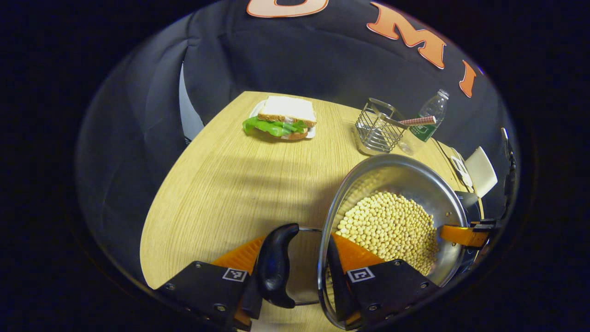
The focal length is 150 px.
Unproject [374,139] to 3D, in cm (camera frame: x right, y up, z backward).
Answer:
(14.0, 5.7, -22.8)

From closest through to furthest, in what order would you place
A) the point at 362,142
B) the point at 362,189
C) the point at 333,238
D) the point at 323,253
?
the point at 323,253 < the point at 333,238 < the point at 362,189 < the point at 362,142

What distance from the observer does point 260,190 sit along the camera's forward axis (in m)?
0.17

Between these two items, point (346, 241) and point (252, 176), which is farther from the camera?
point (252, 176)

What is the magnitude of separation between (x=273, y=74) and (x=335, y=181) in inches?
17.05

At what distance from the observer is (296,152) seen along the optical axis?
0.23 m

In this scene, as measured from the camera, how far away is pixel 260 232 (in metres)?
0.14

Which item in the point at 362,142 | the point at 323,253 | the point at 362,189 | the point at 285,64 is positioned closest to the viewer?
the point at 323,253

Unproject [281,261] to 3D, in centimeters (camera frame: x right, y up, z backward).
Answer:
(-0.9, -7.4, -8.3)

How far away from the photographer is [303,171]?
203 millimetres

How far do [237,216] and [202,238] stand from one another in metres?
0.05

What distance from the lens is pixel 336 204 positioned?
102 millimetres

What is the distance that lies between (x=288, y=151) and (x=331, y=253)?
0.574ft

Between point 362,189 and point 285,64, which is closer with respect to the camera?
point 362,189

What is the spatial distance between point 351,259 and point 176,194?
0.21 metres

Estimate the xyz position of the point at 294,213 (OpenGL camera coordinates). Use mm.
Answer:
(0, -58, -161)

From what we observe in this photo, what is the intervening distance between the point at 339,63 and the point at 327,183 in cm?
43.3

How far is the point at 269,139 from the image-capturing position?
0.24 metres

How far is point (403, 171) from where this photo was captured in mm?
163

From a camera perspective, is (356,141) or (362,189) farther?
(356,141)

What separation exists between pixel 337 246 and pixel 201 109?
660mm

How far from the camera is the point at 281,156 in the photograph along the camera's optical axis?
217mm

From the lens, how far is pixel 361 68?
33.7 cm
